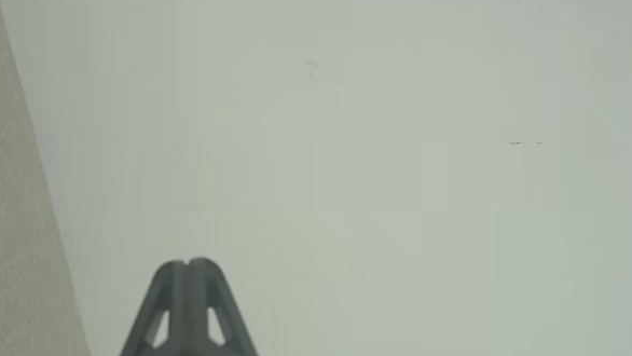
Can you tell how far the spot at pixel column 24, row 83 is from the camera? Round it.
Roughly 55 cm.

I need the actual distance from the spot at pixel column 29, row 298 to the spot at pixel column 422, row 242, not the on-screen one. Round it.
Somewhere around 53 cm.

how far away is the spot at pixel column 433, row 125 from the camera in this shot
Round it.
Close to 67 cm.

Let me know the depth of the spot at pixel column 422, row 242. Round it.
74 cm from the camera.

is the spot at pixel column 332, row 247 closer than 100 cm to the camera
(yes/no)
Yes

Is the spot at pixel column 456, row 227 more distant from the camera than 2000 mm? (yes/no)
No

